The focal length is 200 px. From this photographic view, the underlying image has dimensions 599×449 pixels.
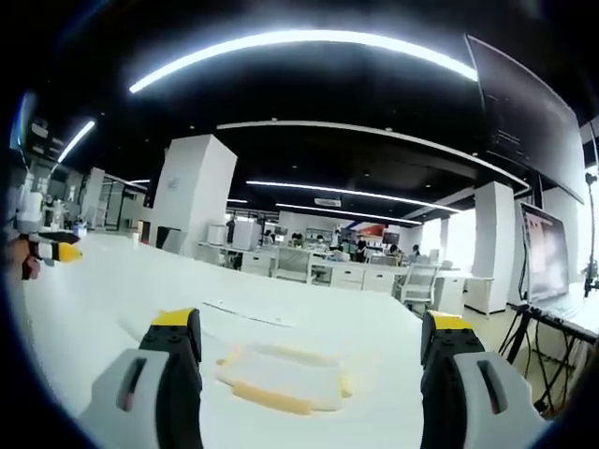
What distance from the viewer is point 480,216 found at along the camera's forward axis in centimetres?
314.4

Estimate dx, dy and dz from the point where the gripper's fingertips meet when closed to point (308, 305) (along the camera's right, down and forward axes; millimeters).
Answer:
(-19, 236, 581)

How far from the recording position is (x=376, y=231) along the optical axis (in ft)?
16.513

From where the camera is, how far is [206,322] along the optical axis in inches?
15.93

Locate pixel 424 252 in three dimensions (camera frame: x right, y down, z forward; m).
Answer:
(3.205, 0.665, 4.880)

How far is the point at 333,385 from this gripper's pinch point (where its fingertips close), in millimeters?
245

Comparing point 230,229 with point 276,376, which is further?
point 230,229

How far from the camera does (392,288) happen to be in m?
2.293

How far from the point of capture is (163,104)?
6.761ft

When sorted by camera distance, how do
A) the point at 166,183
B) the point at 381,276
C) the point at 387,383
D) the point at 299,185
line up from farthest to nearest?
the point at 299,185
the point at 166,183
the point at 381,276
the point at 387,383

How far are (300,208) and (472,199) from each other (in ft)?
15.554

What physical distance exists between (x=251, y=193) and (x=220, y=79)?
375.6 cm

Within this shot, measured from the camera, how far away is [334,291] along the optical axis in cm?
100.5

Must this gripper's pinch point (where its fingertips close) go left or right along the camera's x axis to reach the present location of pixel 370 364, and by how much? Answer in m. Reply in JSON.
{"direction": "right", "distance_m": 0.112}

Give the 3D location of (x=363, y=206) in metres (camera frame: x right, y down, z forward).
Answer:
(1.423, -0.595, 5.140)

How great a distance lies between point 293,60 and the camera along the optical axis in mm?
1583

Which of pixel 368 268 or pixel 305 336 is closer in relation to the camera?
pixel 305 336

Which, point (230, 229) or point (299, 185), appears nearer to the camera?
point (230, 229)

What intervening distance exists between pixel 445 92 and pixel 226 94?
9.360ft

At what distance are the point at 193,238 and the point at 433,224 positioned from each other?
584.6 cm

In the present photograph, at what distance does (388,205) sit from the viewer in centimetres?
509.3

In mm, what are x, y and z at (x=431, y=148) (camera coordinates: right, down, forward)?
(2053, -1358, 2685)

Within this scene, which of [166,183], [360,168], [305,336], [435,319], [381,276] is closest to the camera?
[435,319]

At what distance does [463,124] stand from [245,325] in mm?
3264

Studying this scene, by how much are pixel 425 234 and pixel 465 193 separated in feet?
5.518

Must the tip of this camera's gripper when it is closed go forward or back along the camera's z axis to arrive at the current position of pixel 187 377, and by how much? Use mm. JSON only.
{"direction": "back", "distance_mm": 78}

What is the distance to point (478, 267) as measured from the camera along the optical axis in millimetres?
2965
